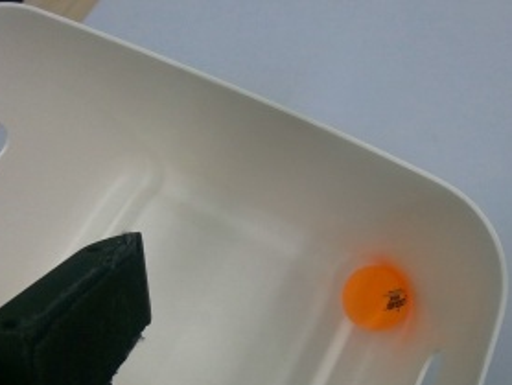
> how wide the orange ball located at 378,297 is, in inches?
1.7 in
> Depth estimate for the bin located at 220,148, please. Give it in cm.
21.9 cm
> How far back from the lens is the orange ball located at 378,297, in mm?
262 mm
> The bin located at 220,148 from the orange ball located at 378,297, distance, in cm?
13.7 cm
